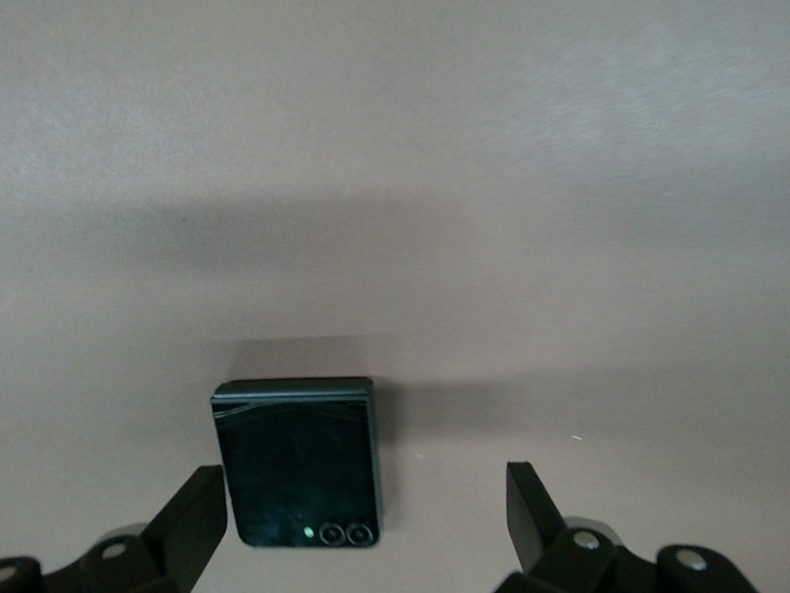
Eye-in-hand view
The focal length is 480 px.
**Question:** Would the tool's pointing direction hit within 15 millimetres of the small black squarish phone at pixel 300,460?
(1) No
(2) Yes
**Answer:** 1

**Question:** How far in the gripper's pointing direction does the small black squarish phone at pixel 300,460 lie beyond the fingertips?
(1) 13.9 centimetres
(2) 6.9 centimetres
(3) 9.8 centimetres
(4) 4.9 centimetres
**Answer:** 4

